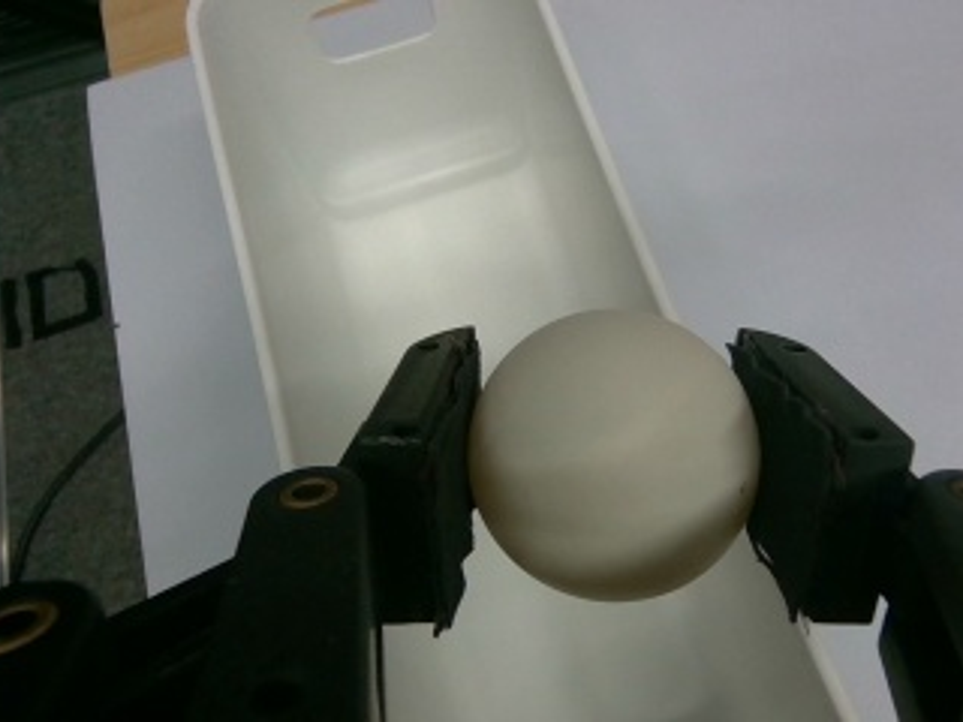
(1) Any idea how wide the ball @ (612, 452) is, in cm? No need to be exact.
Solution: Best guess: 4cm.
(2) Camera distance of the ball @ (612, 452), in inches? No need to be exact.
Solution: It's about 3in away.
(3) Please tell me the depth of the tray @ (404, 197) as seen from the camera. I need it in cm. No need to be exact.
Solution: I'd estimate 26cm.
